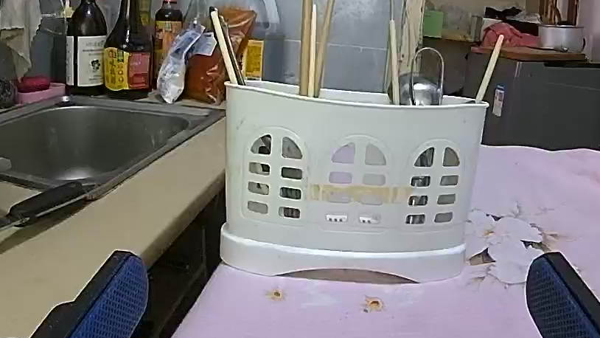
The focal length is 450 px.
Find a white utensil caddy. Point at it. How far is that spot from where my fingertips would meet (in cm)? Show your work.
Where the fingertips would meet: at (332, 244), depth ~ 13.1 cm
White utensil caddy: at (340, 179), depth ~ 29.3 cm
Ahead = object depth - fingertip depth = 29.3 - 13.1 = 16.2 cm
Right of the fingertips ~ 0.5 cm
Down from the fingertips ~ 0.0 cm
Total distance = sqrt(ahead**2 + right**2 + down**2) = sqrt(16.2**2 + 0.5**2 + 0.0**2) = 16.2 cm
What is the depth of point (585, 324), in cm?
7.6
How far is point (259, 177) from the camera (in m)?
0.30
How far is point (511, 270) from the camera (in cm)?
32.1
